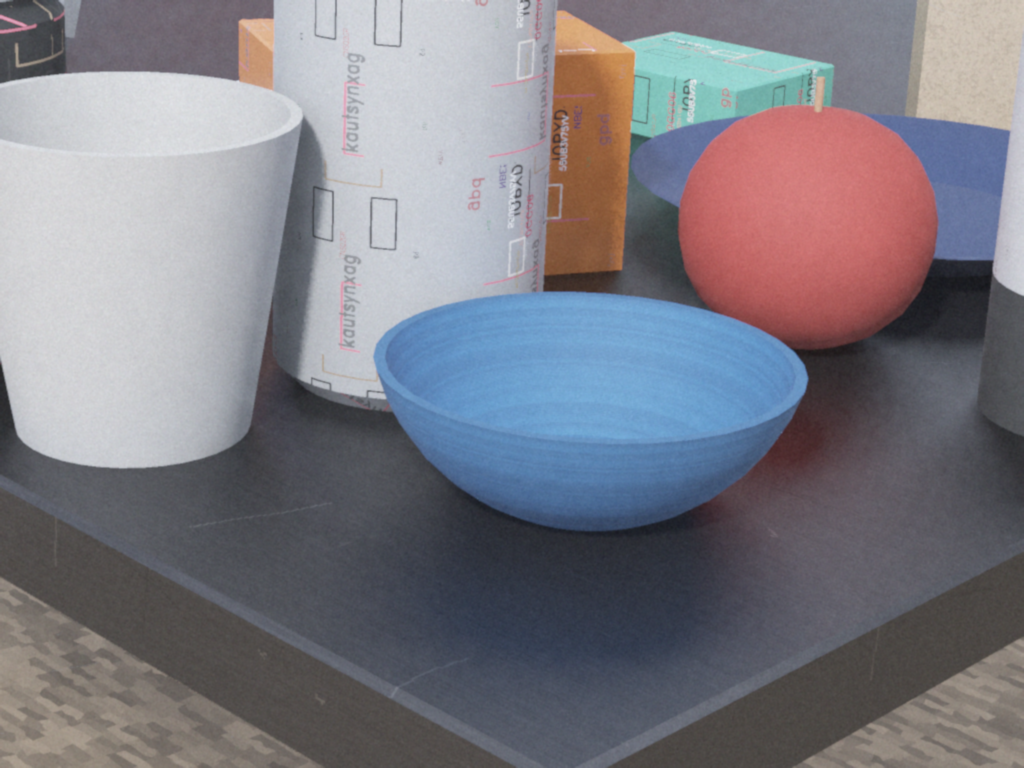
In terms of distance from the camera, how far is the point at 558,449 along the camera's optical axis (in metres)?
0.507

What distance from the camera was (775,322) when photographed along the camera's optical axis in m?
0.654

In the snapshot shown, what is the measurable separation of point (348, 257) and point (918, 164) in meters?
0.181

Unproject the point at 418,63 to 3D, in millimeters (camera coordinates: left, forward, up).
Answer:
(24, 574, 84)

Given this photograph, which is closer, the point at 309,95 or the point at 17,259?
the point at 17,259

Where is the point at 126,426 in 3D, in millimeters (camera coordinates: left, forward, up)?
(99, 564, -11)

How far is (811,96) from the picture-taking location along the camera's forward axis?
925 millimetres

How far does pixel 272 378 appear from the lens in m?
0.636

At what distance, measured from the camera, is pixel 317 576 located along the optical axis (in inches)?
20.30

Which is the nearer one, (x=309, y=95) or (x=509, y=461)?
(x=509, y=461)

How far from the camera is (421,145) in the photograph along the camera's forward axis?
58.2 cm

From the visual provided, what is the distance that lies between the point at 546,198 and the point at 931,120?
316 millimetres

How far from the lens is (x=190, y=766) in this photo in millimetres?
1746

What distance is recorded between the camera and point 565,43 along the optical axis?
722 millimetres

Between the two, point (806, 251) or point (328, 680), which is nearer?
point (328, 680)

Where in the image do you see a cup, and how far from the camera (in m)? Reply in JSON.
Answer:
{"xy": [138, 260], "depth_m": 0.542}

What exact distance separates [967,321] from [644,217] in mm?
144

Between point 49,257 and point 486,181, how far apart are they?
0.120 metres
